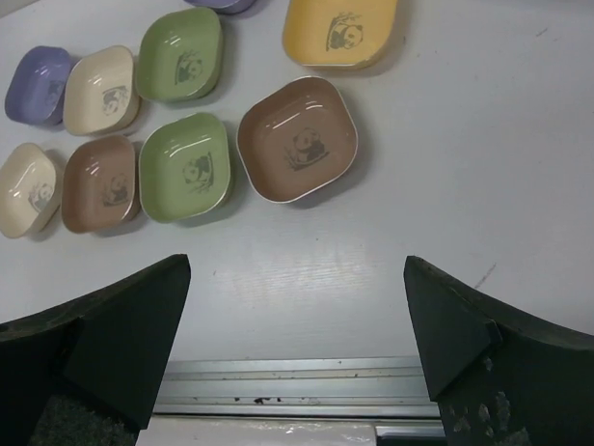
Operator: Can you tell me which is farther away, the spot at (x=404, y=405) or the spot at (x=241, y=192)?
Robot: spot at (x=241, y=192)
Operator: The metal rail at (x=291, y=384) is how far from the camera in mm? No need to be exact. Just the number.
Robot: 434
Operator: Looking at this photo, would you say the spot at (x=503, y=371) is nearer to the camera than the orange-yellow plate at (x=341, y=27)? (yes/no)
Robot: yes
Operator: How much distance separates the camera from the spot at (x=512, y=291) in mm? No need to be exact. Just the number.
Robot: 367
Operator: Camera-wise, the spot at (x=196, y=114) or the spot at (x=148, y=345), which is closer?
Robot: spot at (x=148, y=345)
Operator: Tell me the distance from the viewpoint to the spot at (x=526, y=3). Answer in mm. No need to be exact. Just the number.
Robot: 408
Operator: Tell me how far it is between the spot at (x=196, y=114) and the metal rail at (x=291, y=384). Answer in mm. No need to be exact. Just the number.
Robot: 369
